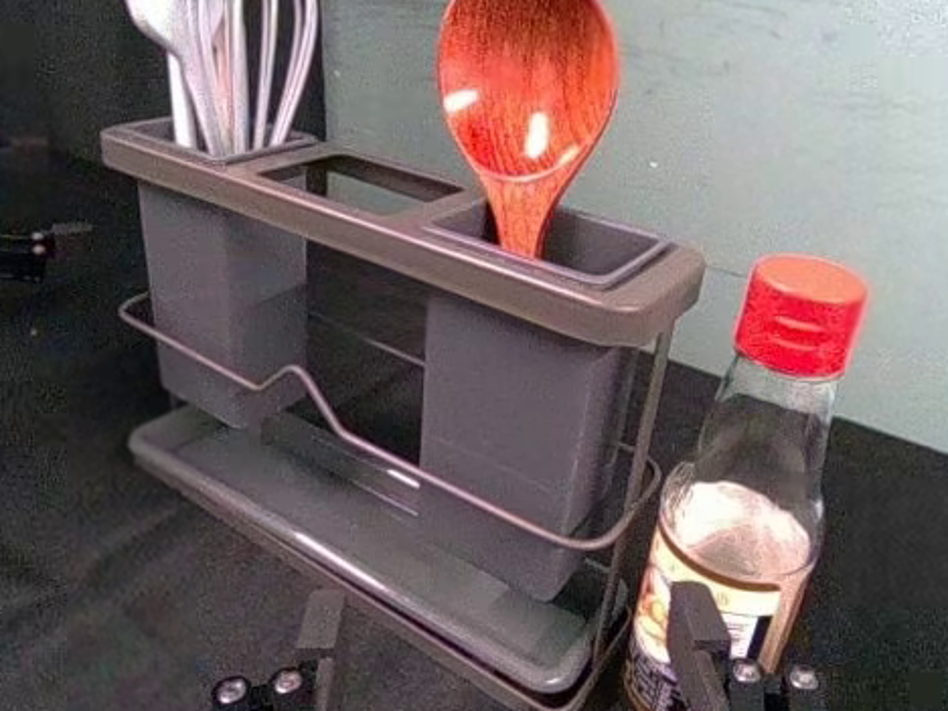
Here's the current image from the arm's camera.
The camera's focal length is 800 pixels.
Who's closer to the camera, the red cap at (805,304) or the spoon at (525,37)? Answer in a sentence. From the camera's viewpoint, the closer of the red cap at (805,304) and the spoon at (525,37) is the red cap.
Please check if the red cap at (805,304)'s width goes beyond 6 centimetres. No.
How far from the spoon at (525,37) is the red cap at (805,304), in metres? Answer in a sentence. The real-world distance between the red cap at (805,304) and the spoon at (525,37) is approximately 0.122 metres.
